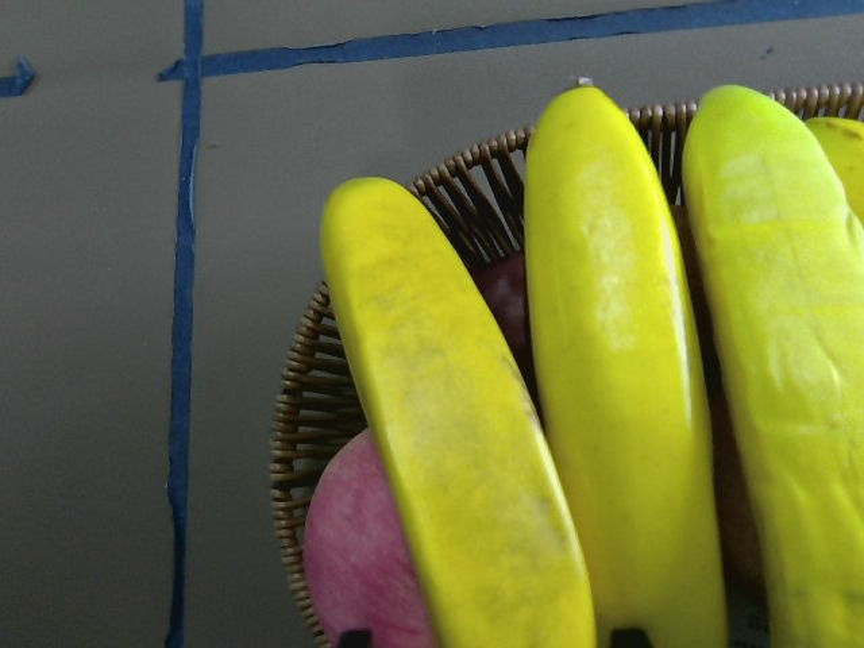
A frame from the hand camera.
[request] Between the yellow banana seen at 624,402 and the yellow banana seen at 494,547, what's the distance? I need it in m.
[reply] ~0.043 m.
